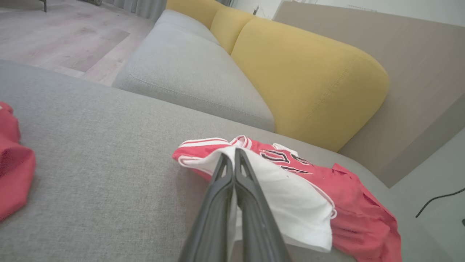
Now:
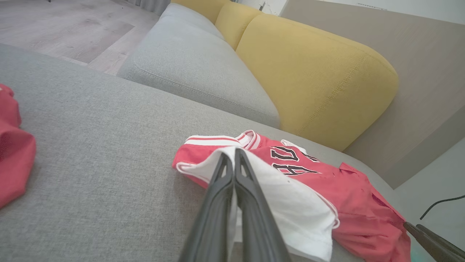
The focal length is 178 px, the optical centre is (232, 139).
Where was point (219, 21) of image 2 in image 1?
[213, 26]
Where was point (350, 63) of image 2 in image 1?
[340, 66]
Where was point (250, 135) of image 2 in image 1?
[242, 140]
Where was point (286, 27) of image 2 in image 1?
[278, 31]
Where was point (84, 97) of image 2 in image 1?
[80, 110]
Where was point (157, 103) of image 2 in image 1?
[151, 113]
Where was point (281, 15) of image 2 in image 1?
[274, 19]
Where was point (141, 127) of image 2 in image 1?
[135, 137]
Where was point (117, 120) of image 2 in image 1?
[112, 131]
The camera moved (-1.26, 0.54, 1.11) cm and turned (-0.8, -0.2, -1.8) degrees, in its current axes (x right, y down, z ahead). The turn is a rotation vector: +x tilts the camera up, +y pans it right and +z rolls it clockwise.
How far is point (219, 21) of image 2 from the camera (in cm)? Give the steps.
In image 1: (213, 26)
Lens distortion: small
Without the rotation = (213, 26) rotated by (0.8, 0.2, 1.8) degrees = (217, 22)
Disparity in x = 217 - 219 = -2 px, too small to triangulate
Depth by eye ≈ 215.0 cm
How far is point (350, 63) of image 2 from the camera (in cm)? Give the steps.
In image 1: (340, 66)
Lens distortion: small
Without the rotation = (340, 66) rotated by (0.8, 0.2, 1.8) degrees = (344, 66)
Disparity in x = 344 - 350 = -6 px, too small to triangulate
Depth by eye ≈ 55.5 cm
